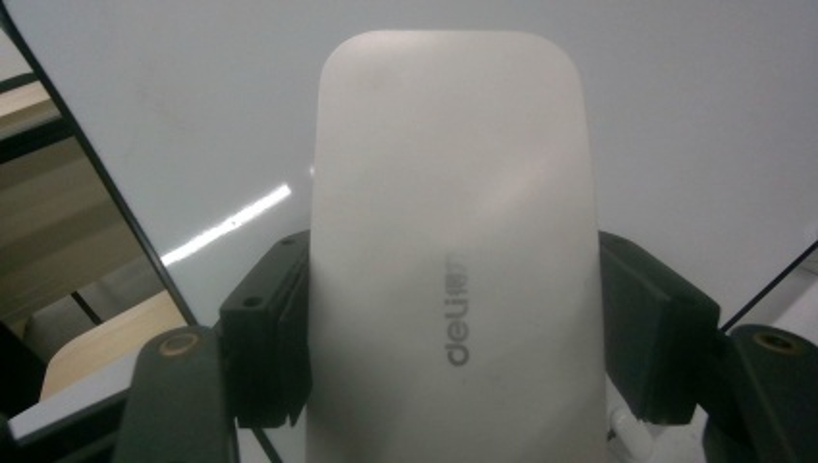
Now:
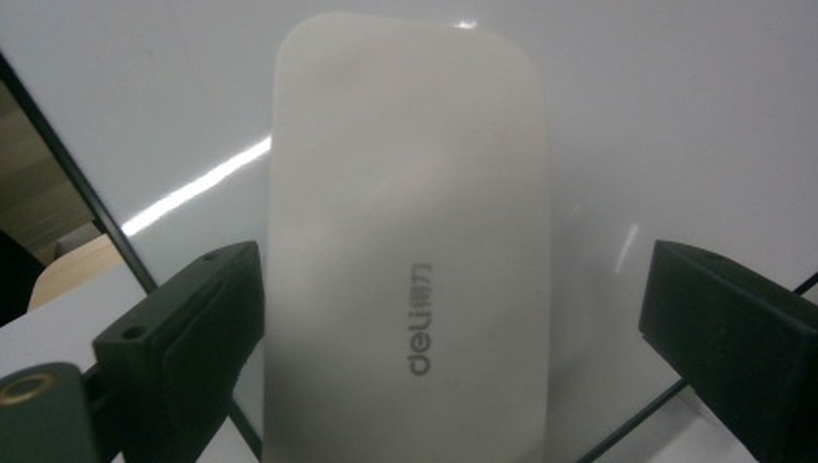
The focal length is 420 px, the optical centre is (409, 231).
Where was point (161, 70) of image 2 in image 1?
[241, 235]
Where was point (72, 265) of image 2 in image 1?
[85, 347]
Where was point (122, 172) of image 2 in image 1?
[214, 305]
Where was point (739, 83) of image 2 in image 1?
[629, 221]
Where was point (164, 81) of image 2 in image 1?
[243, 243]
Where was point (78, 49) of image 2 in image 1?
[189, 225]
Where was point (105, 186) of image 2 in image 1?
[203, 315]
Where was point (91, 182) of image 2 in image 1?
[194, 313]
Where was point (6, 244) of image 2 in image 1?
out of view
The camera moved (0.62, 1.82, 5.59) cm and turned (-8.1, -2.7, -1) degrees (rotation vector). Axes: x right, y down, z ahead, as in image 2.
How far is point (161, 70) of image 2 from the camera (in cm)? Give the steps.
In image 1: (241, 235)
Lens distortion: small
Without the rotation = (241, 235) rotated by (8.1, 2.7, 1) degrees = (263, 173)
Disparity in y = 173 − 70 = 103 px
Pixels from centre = 173 − 231 = -58 px
Depth = (focal length × move down − pixels from centre × move ahead) / disparity = (420 × 1.82 − (-58) × 5.59) / 103 = (764.4 − (-324.22)) / 103 = 1088.62 / 103 = 10.6 cm
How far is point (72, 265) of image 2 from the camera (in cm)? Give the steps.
In image 1: (85, 347)
Lens distortion: small
Without the rotation = (85, 347) rotated by (8.1, 2.7, 1) degrees = (122, 277)
Disparity in x = 122 − 72 = 50 px
Pixels from centre = 122 − 409 = -287 px
Depth = (focal length × move right − pixels from centre × move ahead) / disparity = (420 × 0.62 − (-287) × 5.59) / 50 = (260.4 − (-1604.33)) / 50 = 1864.73 / 50 = 37.3 cm
